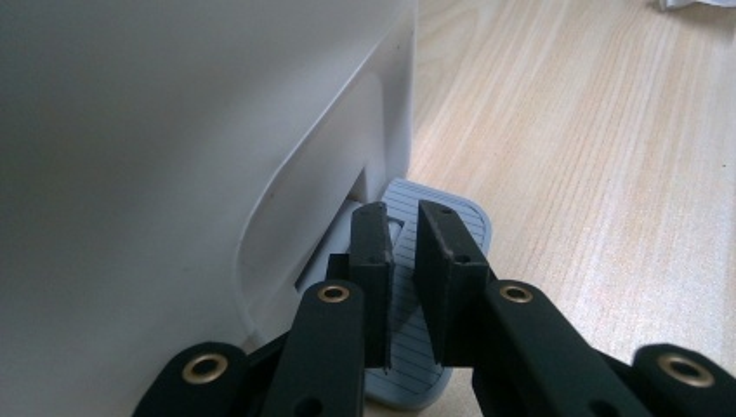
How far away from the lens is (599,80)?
0.17m

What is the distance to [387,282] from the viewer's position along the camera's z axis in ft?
0.23

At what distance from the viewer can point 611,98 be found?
0.17 metres

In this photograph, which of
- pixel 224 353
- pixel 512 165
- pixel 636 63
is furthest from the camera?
pixel 636 63

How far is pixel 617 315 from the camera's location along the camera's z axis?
0.11 m

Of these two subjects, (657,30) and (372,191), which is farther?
(657,30)

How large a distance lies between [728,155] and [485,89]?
95 millimetres

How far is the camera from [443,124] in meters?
0.17

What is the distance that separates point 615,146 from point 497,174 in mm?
49

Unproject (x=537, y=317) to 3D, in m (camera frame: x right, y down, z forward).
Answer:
(0.027, 0.017, 0.058)

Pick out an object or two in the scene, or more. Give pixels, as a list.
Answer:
- grey pedal [473,219]

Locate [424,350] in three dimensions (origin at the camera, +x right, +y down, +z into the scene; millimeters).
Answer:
(14, 35, 92)

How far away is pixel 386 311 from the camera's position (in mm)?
72

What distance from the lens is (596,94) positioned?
16.7 centimetres

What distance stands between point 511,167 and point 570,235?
1.37 inches

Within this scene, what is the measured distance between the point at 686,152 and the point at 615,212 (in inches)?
1.74

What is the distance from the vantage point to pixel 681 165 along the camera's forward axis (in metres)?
0.14

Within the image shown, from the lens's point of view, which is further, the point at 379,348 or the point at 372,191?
the point at 372,191
